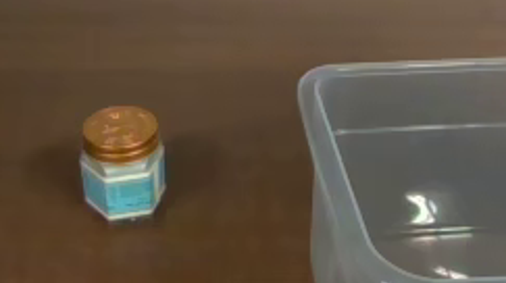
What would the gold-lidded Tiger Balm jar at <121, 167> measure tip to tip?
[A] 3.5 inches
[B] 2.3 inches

[B] 2.3 inches

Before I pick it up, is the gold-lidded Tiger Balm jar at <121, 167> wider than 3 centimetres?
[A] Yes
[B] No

[A] Yes

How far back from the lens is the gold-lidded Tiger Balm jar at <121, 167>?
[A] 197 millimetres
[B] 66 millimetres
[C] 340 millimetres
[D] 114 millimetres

[C] 340 millimetres

